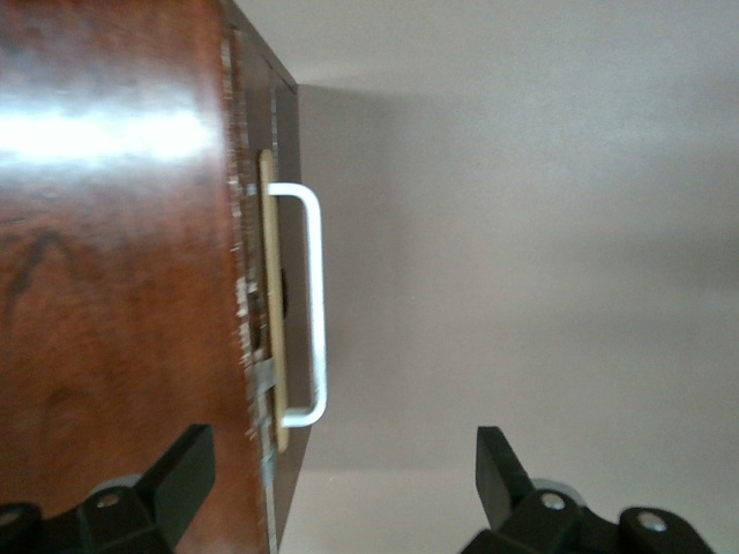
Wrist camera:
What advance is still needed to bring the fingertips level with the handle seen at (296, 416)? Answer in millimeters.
The handle seen at (296, 416) lies ahead of the gripper tips, along the gripper axis, by 145 mm.
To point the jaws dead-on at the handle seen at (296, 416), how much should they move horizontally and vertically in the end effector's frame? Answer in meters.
In the tool frame, pointing the fingers straight at the handle seen at (296, 416) calls for a shift of 0.04 m left and 0.04 m down.
